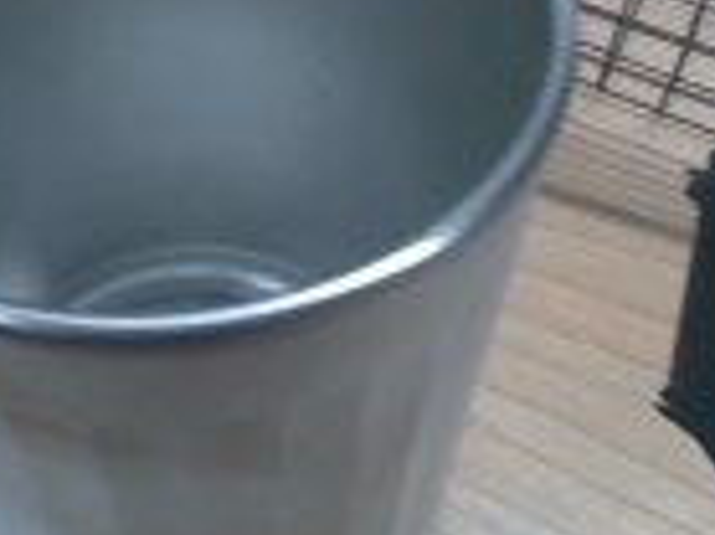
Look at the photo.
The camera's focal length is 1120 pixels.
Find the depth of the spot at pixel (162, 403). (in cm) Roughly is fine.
Roughly 10 cm from the viewpoint.

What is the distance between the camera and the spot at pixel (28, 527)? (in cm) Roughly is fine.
Looks like 13 cm.

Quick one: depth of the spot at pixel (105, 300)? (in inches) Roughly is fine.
It's roughly 8 in from the lens.

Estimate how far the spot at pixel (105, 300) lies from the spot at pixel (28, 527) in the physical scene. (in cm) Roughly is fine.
Close to 7 cm.

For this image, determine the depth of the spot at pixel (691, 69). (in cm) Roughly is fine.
Roughly 26 cm.

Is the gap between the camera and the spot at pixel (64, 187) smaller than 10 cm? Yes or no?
No.

